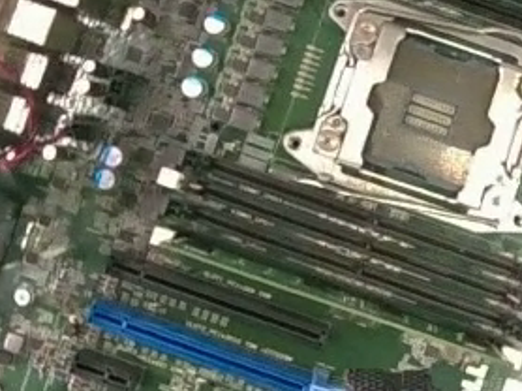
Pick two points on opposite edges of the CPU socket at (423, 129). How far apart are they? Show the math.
Actual span ~ 7.6 cm
Edge pixels: (399, 206), (458, 25)
Span in the image = sqrt((458 - 399)**2 + (206 - 25)**2) = 190 px
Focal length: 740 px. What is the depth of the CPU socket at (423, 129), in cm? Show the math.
Distance from the camera = focal length * actual span / span in the image = 740 * 7.6 / 190 = 29.6 cm
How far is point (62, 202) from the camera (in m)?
0.299
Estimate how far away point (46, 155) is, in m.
0.288
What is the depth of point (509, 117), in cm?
29.5
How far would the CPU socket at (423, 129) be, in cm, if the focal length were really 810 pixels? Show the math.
Distance from the camera = focal length * actual span / span in the image = 810 * 7.6 / 190 = 32.4 cm
